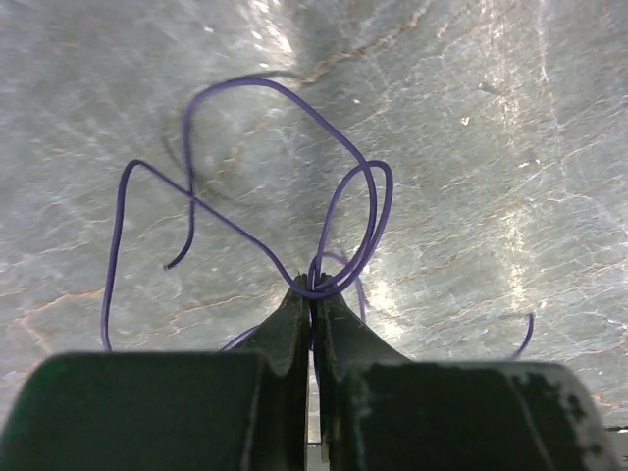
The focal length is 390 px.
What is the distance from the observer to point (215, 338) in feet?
0.674

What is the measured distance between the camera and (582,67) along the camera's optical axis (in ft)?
0.344

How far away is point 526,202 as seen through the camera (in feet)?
0.440

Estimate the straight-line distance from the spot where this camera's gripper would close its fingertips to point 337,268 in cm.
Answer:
1.8

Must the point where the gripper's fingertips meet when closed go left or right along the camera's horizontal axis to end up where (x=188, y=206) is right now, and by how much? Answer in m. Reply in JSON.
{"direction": "left", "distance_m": 0.049}

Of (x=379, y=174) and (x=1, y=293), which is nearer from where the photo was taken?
(x=379, y=174)

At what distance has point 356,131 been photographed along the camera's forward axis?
123 millimetres

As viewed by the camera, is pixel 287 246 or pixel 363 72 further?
pixel 287 246

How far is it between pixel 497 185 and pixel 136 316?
180 millimetres

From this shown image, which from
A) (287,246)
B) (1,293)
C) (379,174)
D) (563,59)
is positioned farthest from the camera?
(1,293)

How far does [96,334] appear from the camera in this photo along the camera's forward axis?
0.703 ft

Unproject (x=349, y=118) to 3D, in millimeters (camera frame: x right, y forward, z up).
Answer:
(9, 120, 37)

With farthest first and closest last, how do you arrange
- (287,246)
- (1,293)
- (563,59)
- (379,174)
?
1. (1,293)
2. (287,246)
3. (379,174)
4. (563,59)

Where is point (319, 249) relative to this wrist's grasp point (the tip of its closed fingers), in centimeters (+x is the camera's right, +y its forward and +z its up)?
(0.2, 0.5, 1.4)

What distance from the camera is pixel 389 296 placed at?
172 mm

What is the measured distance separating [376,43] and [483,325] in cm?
13.4

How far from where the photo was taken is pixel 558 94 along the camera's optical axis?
11.0 centimetres

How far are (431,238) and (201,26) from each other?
105 millimetres

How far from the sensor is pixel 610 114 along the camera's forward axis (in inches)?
4.42

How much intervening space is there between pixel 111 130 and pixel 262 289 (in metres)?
0.088

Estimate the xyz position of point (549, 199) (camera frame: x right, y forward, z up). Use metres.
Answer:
(0.079, 0.132, 0.013)

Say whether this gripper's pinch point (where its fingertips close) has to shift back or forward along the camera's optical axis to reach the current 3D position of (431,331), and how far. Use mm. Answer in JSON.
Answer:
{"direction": "forward", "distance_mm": 36}

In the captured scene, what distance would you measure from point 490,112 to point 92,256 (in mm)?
171

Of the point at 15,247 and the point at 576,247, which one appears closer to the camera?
the point at 576,247

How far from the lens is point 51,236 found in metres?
0.167

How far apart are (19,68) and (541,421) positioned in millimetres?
158

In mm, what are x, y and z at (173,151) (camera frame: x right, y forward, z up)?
(-51, 134, 30)
